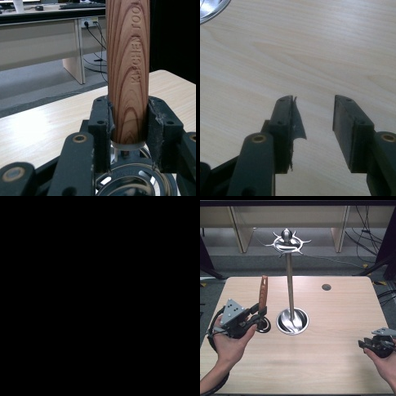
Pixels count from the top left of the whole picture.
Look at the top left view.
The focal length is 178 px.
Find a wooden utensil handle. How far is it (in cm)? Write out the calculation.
Location: (127, 69)
Opposite edges: (108, 72), (148, 72)
Span in pixels = 148 - 108 = 40 px
Physical span ≈ 2.2 cm
Distance from the camera = focal length · physical span / span in pixels = 178 · 2.2 / 40 = 9.8 cm
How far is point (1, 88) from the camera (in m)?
1.852
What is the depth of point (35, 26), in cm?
143.5
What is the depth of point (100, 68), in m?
2.246
